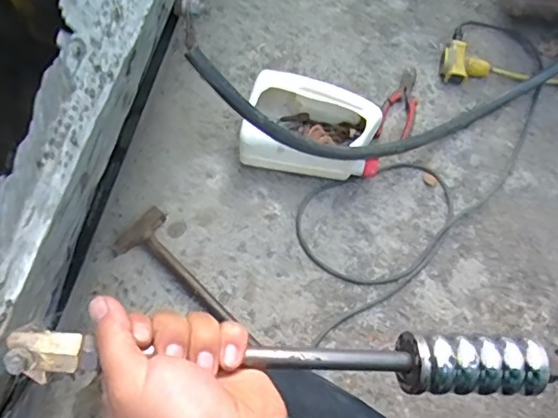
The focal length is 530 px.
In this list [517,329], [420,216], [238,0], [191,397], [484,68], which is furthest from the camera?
[238,0]

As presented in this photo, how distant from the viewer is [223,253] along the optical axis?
84.8cm

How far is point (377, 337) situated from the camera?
2.569 feet

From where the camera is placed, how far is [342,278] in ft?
2.704

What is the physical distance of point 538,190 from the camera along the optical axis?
0.901 m

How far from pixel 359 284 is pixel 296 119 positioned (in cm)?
31.6

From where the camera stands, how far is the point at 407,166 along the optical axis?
35.87 inches

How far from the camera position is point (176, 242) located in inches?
33.55

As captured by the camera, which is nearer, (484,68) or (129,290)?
(129,290)

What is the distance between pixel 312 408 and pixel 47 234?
300mm

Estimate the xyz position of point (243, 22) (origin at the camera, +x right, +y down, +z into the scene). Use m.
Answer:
(-0.073, -0.386, 1.073)

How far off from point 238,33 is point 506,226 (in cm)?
63.0

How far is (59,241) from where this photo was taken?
42.0 centimetres

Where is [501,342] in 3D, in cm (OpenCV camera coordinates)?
(15.9, 9.5, 37.9)

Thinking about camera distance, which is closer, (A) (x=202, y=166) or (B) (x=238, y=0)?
(A) (x=202, y=166)

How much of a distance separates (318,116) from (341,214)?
185mm

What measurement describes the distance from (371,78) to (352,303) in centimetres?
44.4

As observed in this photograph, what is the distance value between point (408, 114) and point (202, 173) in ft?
1.282

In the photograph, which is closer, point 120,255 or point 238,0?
point 120,255

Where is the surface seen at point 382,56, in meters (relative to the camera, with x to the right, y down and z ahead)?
(0.203, -0.300, 1.020)

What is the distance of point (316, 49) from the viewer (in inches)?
40.79

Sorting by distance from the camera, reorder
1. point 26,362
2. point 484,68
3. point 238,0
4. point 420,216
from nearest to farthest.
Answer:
point 26,362
point 420,216
point 484,68
point 238,0

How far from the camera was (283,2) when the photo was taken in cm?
109.9
